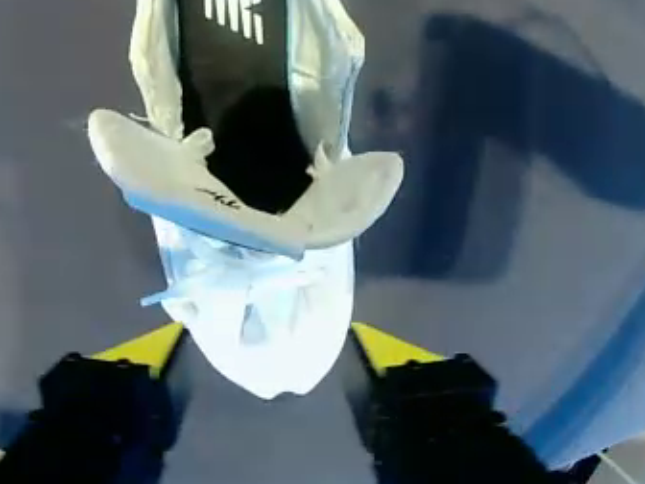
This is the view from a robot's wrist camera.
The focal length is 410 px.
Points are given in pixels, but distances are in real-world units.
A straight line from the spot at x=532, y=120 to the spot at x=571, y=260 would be 5.0 inches long.
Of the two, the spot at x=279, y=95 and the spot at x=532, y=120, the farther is the spot at x=532, y=120.
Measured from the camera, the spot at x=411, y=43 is 9.2 inches away.
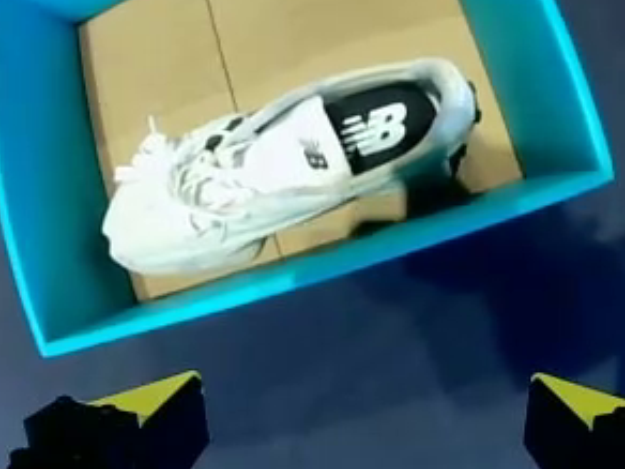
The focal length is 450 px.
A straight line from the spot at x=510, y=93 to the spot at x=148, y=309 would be 11.9 inches long.
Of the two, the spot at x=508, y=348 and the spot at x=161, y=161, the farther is the spot at x=508, y=348.
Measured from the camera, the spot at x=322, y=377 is 14.8 inches away.
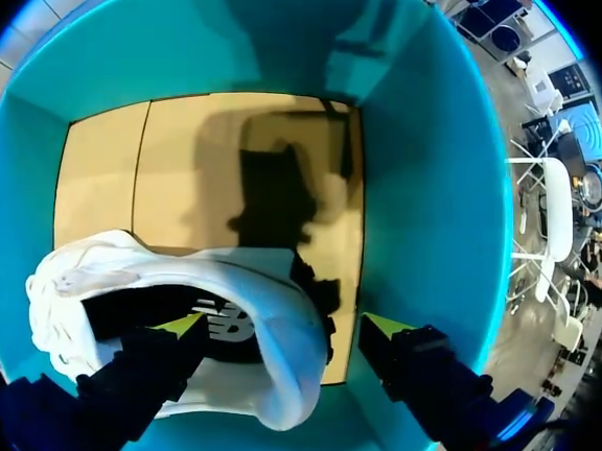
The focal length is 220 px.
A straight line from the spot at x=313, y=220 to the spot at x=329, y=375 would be 6.0 inches long.
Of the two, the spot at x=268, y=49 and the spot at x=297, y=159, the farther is the spot at x=297, y=159.
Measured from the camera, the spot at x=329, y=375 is 7.2 inches away.
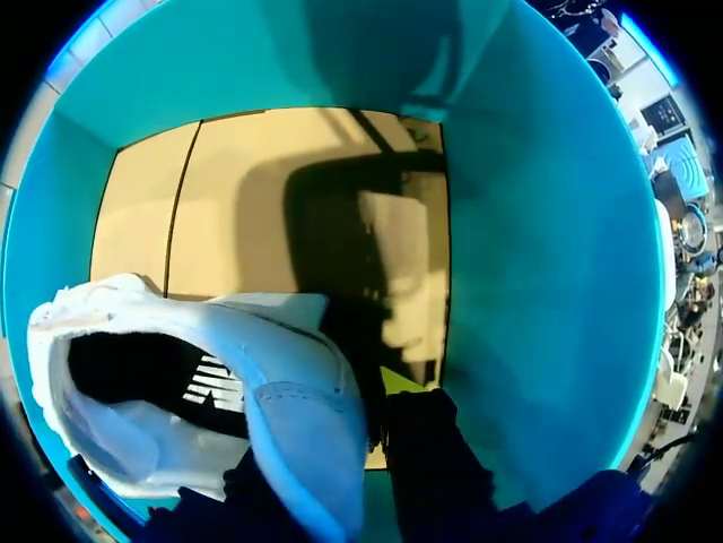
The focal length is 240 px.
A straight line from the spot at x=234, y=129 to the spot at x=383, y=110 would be 4.9 inches long.
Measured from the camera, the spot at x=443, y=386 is 5.9 inches away.
